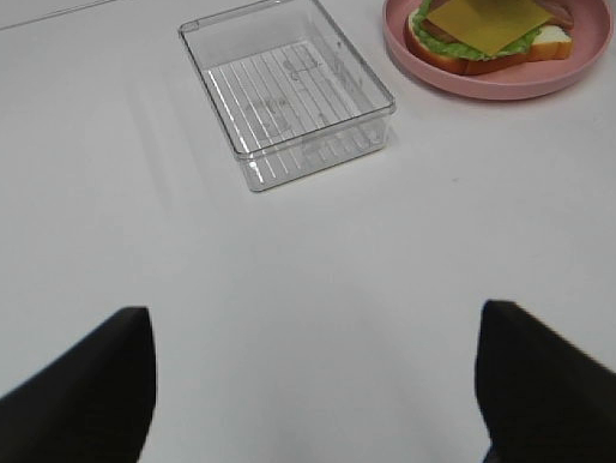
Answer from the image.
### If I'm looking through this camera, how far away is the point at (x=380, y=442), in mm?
roughly 353 millimetres

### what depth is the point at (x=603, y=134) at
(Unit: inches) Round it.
roughly 19 inches

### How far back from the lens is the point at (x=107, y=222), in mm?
roughly 464 millimetres

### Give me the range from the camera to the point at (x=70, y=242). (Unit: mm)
roughly 455 millimetres

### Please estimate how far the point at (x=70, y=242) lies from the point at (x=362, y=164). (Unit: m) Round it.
roughly 0.24 metres

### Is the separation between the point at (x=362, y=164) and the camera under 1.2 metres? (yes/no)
yes

